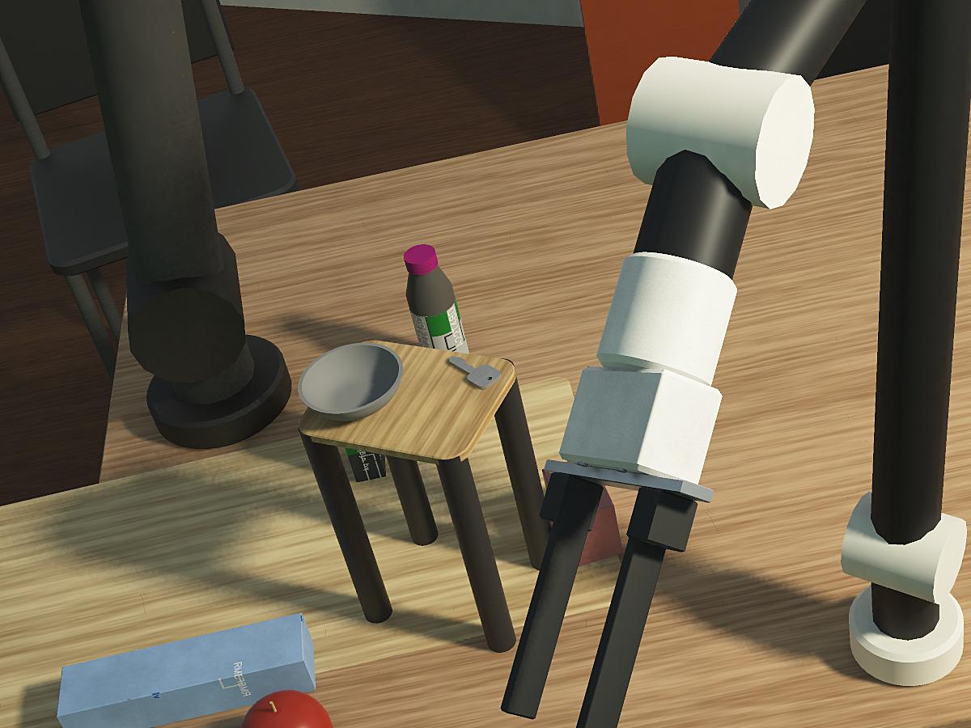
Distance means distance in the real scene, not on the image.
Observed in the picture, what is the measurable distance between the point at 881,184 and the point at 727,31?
4.763ft

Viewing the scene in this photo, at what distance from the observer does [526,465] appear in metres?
1.215

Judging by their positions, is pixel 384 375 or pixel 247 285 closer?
pixel 384 375

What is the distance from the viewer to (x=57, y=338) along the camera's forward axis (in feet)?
10.587

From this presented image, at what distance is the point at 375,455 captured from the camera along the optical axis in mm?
1397

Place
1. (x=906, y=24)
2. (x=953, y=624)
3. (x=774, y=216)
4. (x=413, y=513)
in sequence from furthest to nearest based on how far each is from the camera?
(x=774, y=216) → (x=413, y=513) → (x=953, y=624) → (x=906, y=24)

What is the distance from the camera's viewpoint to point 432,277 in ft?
4.704

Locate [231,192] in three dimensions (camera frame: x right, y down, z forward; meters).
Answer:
(-0.434, -0.294, 2.648)

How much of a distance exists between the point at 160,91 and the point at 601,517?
508mm

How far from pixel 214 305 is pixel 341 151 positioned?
7.339ft

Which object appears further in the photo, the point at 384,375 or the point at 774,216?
the point at 774,216

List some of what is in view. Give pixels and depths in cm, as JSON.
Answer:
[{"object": "key", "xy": [478, 374], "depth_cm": 115.7}, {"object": "bottle", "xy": [433, 302], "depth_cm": 144.0}]

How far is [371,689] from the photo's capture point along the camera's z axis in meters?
1.228

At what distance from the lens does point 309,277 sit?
1686 mm

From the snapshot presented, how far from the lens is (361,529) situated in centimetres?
121.9

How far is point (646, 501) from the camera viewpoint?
26.64 inches

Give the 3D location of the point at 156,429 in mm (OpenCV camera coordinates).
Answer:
(-326, 65, 1533)

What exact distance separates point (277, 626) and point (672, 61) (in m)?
0.672
